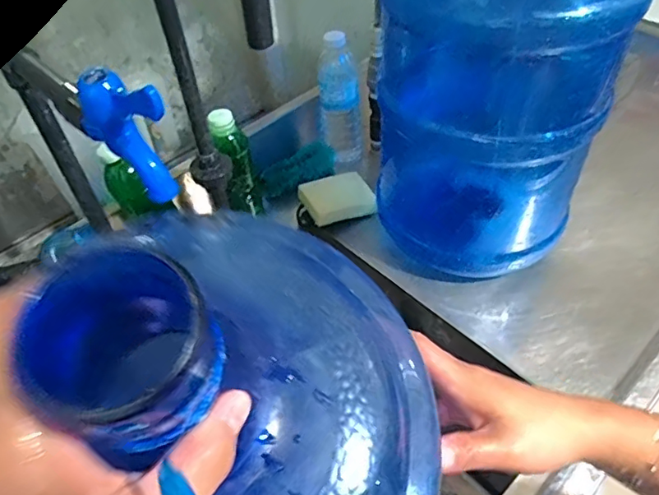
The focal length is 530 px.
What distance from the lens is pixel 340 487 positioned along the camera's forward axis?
0.733 ft

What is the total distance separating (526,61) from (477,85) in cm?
4.6

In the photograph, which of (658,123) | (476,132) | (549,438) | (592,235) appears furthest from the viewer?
(658,123)

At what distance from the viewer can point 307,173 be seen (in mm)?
810

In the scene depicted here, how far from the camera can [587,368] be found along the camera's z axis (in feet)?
2.007

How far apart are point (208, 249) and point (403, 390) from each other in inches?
4.97

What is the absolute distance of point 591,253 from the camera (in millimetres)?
716

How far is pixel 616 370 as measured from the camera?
2.007ft

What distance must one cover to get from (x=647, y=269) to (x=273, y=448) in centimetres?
64.7

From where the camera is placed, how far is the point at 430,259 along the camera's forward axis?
0.676m

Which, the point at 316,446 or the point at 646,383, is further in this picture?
the point at 646,383

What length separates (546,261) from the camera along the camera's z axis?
713 millimetres

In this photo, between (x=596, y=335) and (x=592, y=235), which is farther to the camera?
(x=592, y=235)

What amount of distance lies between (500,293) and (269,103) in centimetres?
50.8

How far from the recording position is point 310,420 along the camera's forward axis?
0.232 meters

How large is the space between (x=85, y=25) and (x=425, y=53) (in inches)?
18.24

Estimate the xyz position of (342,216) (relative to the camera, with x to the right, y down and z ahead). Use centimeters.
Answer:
(1.8, -4.4, 74.7)

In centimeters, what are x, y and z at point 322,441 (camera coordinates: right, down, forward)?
(-0.3, 8.5, 23.0)

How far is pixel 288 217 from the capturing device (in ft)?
2.620

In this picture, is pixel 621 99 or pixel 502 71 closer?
pixel 502 71

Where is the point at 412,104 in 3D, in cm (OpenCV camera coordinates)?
(8.5, -14.5, 53.5)

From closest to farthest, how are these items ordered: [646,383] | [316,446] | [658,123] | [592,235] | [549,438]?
[316,446] → [549,438] → [646,383] → [592,235] → [658,123]

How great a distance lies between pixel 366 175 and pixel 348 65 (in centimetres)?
20.4
